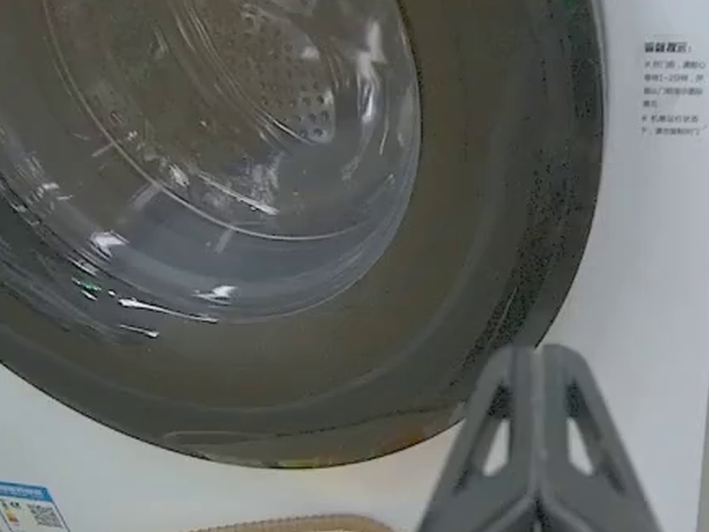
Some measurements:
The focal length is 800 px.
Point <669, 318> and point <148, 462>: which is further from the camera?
point <148, 462>
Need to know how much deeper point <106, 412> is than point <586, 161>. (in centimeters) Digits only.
22.6
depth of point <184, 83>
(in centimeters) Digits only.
53.5
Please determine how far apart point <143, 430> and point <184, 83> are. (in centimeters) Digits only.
23.4
